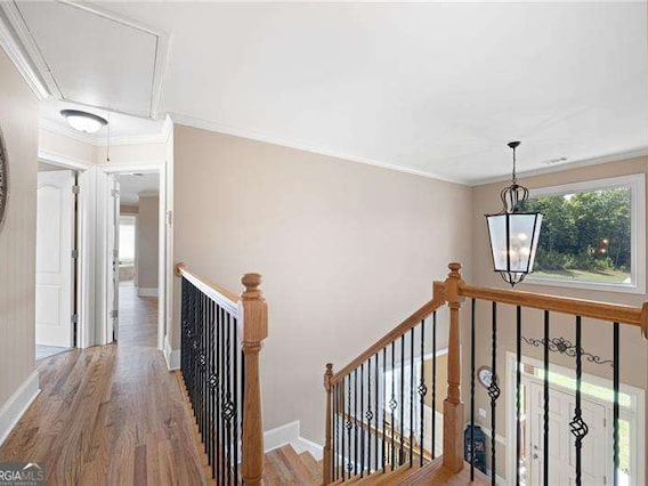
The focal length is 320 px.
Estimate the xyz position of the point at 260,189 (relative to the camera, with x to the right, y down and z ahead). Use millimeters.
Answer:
(-628, -533, 3221)

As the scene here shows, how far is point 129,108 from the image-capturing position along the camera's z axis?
261 cm

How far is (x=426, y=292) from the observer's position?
15.4 feet

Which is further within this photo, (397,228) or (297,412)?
(397,228)

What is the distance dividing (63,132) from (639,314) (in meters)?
4.35

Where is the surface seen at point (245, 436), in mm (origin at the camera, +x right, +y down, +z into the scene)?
(-276, 693, 1148)

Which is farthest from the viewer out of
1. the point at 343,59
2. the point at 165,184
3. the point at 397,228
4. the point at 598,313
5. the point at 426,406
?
the point at 426,406

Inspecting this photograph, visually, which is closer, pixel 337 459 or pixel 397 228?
pixel 337 459

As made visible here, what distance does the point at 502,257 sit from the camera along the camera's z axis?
2.73 m

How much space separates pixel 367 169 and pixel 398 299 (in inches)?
72.5

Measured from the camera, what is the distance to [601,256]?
3841mm

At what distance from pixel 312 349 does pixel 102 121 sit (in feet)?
9.74

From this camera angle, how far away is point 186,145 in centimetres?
283

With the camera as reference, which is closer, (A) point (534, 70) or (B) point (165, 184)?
(A) point (534, 70)

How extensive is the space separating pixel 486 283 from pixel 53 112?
5798 mm

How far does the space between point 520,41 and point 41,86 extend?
306 cm

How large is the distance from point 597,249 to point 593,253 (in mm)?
68

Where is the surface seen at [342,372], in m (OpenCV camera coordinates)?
(0.16, 1.05, 2.57)

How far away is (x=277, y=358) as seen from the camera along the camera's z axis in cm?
331

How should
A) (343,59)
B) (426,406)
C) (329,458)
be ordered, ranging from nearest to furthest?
(343,59), (329,458), (426,406)

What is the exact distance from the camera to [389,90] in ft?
7.49

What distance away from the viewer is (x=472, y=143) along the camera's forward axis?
3.38 meters

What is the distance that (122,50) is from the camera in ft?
6.12
